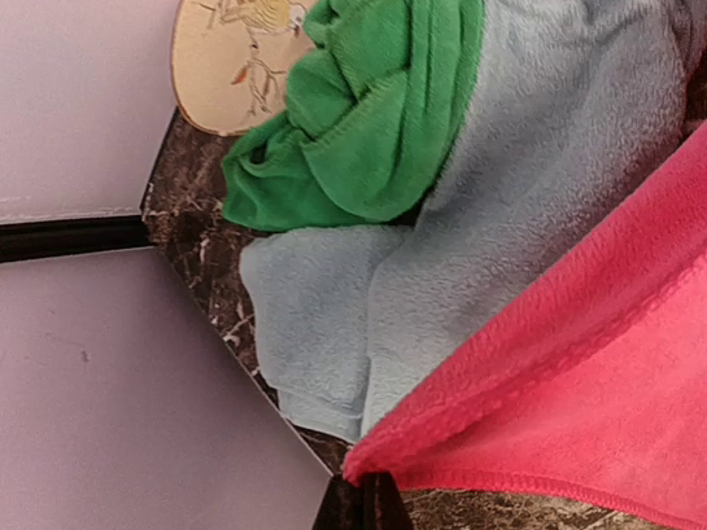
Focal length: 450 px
Order the spot at pixel [8, 126] and the spot at pixel [71, 287] by distance to the camera: which is closest?
Options: the spot at pixel [8, 126] | the spot at pixel [71, 287]
=> the spot at pixel [8, 126]
How far from the camera would you say the spot at pixel [20, 502] is?
Options: 958 millimetres | 464 millimetres | 225 millimetres
=> 225 millimetres
What is the distance between the camera and the spot at pixel [125, 182]?
Options: 845 millimetres | 251 millimetres | 461 millimetres
=> 461 millimetres
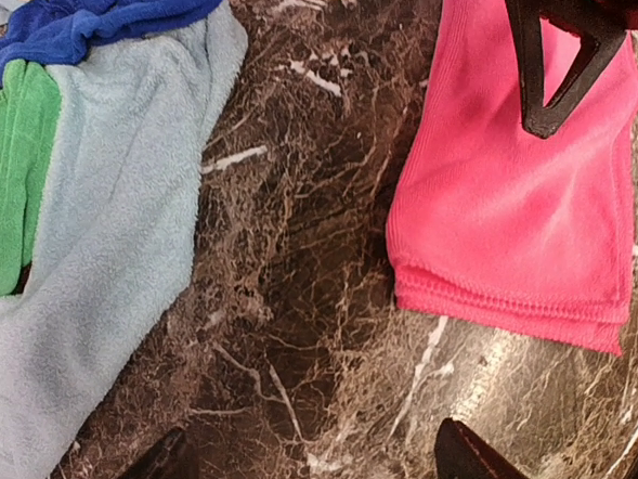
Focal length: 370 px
How far from the camera would you say the spot at pixel [526, 156] is?
Options: 366 millimetres | 171 millimetres
=> 171 millimetres
What is the distance between the camera and the spot at pixel [476, 44]?
Options: 188 millimetres | 352 millimetres
=> 188 millimetres
